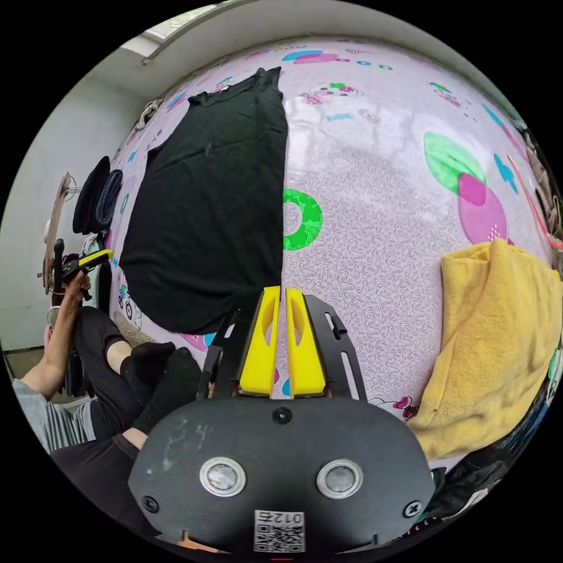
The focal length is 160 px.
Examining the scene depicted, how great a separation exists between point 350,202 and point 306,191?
10.7 cm

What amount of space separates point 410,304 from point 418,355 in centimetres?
12.6

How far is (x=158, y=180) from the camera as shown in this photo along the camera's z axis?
53.8cm

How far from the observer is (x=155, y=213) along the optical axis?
52.0 centimetres

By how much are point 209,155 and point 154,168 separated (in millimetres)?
458

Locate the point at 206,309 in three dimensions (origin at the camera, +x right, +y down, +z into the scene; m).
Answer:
(-0.213, 0.057, 0.434)

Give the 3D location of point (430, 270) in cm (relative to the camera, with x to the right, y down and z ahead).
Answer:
(32.8, -4.1, 27.6)

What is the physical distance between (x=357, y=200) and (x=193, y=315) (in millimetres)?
535

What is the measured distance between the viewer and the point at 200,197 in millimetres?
440

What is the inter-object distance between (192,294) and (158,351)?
215 millimetres

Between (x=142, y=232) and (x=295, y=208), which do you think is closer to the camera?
(x=295, y=208)

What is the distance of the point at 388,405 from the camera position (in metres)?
0.288

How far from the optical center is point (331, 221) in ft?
1.100

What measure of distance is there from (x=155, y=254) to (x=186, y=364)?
0.413 metres

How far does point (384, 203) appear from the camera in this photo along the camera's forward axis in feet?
0.980

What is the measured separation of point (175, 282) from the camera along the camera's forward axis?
47.1cm

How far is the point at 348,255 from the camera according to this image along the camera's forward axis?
1.077 feet

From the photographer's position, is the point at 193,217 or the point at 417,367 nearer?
the point at 417,367

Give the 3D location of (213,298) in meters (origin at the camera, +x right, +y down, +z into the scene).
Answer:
(-0.188, 0.025, 0.427)

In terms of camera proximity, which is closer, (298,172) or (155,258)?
(298,172)

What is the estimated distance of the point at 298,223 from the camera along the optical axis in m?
0.357
